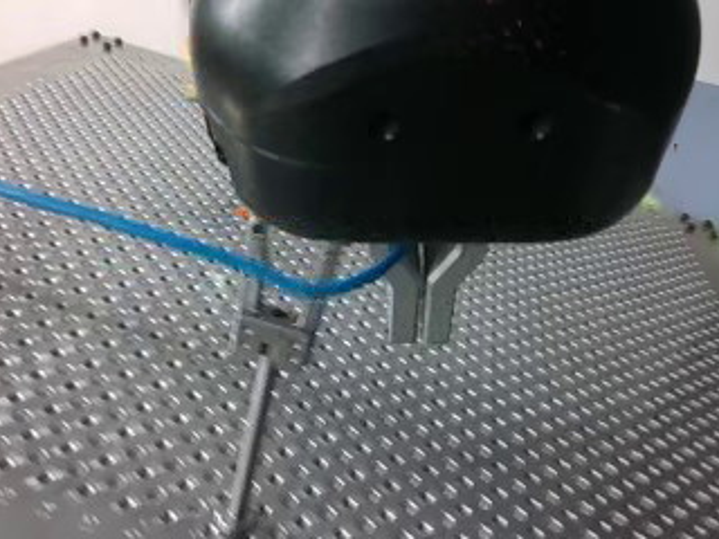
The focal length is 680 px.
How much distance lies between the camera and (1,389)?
1.171 ft

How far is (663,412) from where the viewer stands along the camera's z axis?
486 millimetres

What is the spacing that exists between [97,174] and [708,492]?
514 mm

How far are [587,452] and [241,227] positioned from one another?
31.4 centimetres

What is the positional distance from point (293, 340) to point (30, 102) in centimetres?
53.3

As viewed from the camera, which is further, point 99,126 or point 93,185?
point 99,126

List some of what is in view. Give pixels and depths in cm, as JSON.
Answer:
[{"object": "table", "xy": [578, 427], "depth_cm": 44.6}, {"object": "clip", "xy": [270, 326], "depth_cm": 25.5}, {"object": "post", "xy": [250, 448], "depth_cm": 29.8}]

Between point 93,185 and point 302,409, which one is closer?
point 302,409

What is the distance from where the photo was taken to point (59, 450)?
1.091 feet

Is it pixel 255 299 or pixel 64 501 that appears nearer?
pixel 255 299

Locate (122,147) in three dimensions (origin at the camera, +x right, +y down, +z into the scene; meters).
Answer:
(-0.217, -0.112, 0.632)

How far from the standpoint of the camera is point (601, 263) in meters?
0.681

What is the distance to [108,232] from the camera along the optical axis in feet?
1.670

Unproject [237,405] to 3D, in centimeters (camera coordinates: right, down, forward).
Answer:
(-7.0, 7.7, 38.8)

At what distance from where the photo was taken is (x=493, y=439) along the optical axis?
41.6cm

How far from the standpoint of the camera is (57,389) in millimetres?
365

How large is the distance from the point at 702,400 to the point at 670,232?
1.137 ft

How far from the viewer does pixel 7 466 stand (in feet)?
1.048
